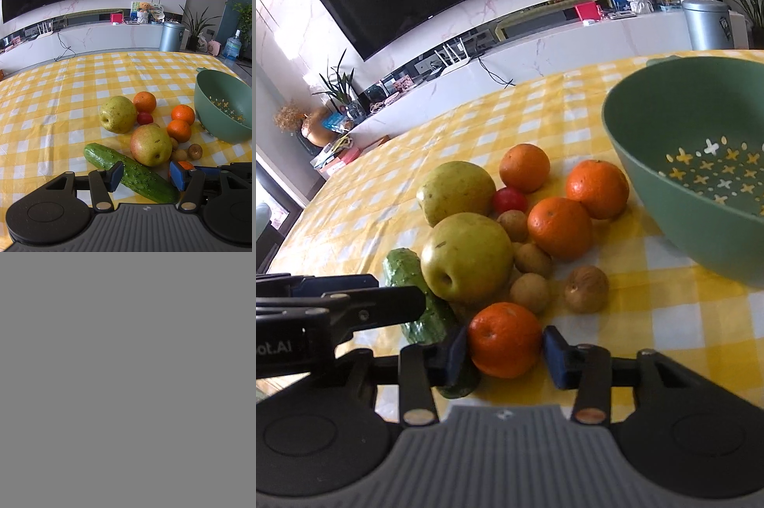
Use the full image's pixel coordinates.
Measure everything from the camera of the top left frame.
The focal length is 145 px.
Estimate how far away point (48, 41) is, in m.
1.085
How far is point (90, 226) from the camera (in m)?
0.045
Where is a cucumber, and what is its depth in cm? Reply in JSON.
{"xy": [130, 172], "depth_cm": 18.0}
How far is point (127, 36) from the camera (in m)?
1.425
